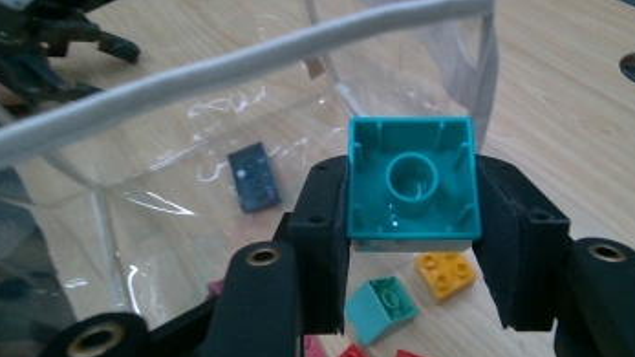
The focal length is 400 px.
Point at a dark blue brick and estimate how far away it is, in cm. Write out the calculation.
Pixel: (255, 176)
Edge pixels: (235, 184), (271, 173)
Apparent size = √((271 − 235)² + (184 − 173)²) = 38 px
Physical size ≈ 3.1 cm
Depth = focal length × physical size / apparent size = 400 × 3.1 / 38 = 32.6 cm
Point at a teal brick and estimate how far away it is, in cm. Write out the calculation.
Pixel: (412, 180)
Edge pixels: (411, 118), (414, 250)
Apparent size = √((414 − 411)² + (250 − 118)²) = 132 px
Physical size ≈ 3.3 cm
Depth = focal length × physical size / apparent size = 400 × 3.3 / 132 = 10.0 cm
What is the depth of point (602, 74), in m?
0.388
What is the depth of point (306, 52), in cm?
12.8
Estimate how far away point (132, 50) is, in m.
0.434
